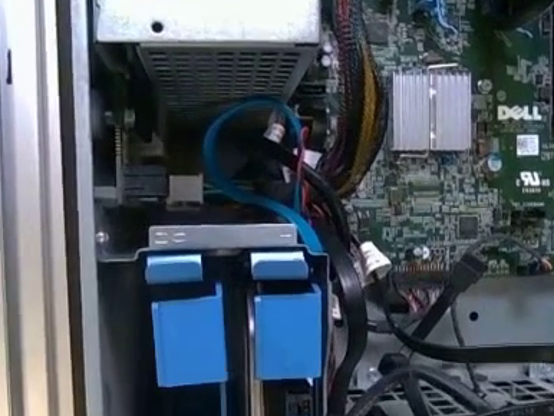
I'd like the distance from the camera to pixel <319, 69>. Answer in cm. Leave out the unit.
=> 30.7
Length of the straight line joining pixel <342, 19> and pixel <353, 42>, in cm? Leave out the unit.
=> 1.1
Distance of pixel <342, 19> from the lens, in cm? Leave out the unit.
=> 23.7
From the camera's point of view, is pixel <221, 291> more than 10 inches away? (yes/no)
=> No
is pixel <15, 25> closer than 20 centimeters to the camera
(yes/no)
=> No
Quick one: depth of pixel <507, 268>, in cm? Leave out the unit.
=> 32.1
